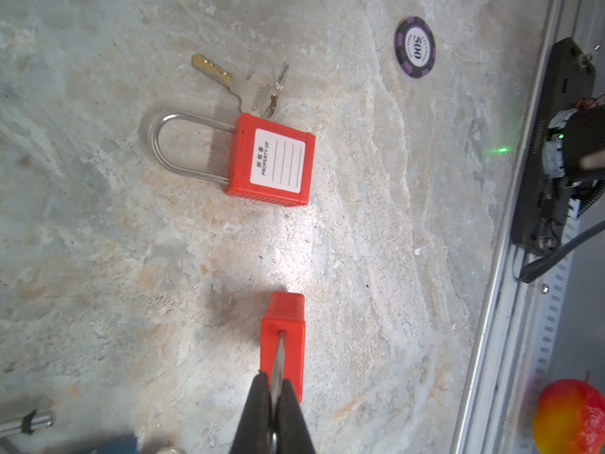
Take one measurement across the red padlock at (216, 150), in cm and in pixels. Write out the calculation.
True span ≈ 8.7 cm
Endpoints: (151, 138), (312, 168)
Span in pixels = sqrt((312 - 151)^2 + (168 - 138)^2) = 164 px
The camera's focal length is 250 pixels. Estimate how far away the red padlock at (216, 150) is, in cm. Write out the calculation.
Distance = focal length * true span / span in pixels = 250 * 8.7 / 164 = 13.3 cm
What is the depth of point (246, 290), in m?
0.158
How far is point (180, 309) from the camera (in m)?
0.144
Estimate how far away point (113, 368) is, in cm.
13.3
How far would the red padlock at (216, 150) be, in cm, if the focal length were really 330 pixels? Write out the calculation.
Distance = focal length * true span / span in pixels = 330 * 8.7 / 164 = 17.5 cm
